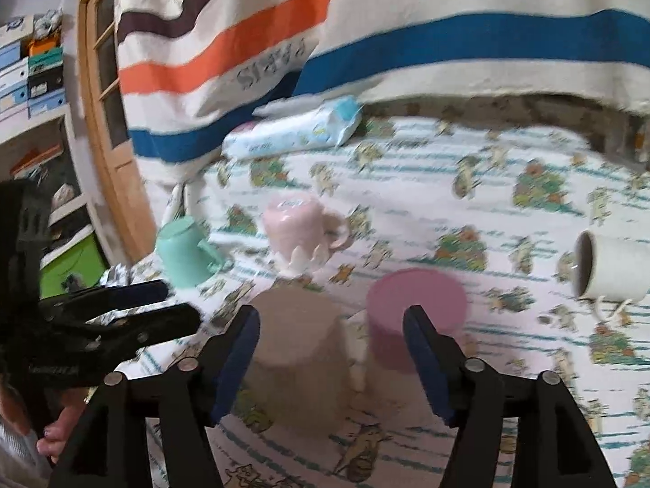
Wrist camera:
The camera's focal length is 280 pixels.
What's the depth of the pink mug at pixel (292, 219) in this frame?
About 13.7 inches
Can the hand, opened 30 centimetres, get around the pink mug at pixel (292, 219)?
Yes
